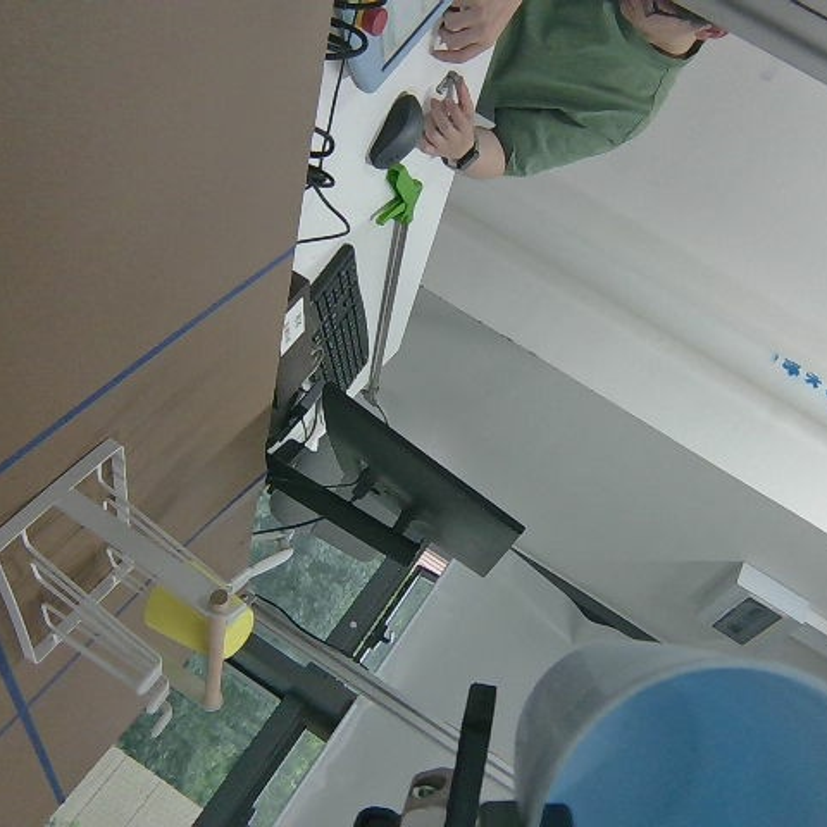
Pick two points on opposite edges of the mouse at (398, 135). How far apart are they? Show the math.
True size ~ 10.3 cm
Opposite edges: (381, 168), (417, 100)
Size in pixels = sqrt((417 - 381)**2 + (168 - 100)**2) = 77 px
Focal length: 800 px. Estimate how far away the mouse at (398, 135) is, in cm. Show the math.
Depth = focal length * true size / size in pixels = 800 * 10.3 / 77 = 107.0 cm
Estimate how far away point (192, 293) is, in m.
0.67
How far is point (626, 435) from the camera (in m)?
2.44
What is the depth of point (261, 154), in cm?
64.2
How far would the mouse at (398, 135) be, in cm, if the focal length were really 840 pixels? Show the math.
Depth = focal length * true size / size in pixels = 840 * 10.3 / 77 = 112.4 cm
